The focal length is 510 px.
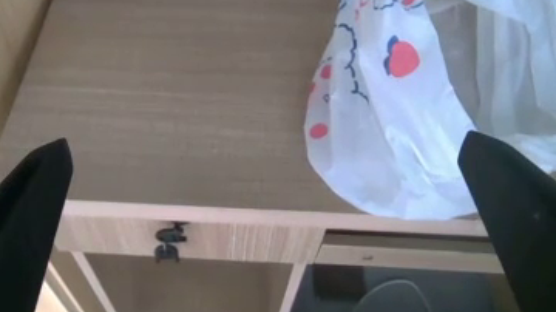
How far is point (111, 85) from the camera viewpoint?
0.521 metres

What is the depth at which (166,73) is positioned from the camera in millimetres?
539

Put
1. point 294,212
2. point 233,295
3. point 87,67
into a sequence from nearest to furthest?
point 294,212 → point 87,67 → point 233,295

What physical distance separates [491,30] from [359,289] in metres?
0.754

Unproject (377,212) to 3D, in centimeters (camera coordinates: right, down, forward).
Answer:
(7.9, 4.7, 42.8)

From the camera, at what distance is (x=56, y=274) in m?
0.720

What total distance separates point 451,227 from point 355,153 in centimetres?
12.2

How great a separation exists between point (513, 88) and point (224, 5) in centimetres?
32.3

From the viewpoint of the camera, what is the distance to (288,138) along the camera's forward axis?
504 millimetres

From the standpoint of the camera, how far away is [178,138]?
0.490 m

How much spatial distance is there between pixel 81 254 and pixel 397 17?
0.452 meters

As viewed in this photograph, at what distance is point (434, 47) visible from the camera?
1.268 feet

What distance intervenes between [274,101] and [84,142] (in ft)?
0.633

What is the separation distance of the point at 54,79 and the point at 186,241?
0.219m

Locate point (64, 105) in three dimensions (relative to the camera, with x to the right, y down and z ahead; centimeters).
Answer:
(-21.5, -5.0, 49.8)

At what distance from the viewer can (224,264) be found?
41.46 inches

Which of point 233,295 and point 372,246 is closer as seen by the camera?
point 372,246

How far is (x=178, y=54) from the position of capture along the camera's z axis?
557 millimetres

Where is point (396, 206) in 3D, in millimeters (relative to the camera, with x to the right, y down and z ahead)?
(92, 41, 420)

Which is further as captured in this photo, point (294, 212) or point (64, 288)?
point (64, 288)

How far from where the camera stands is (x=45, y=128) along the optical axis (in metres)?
0.478

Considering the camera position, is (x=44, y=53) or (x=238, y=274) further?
(x=238, y=274)

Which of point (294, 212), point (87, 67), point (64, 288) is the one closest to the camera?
point (294, 212)
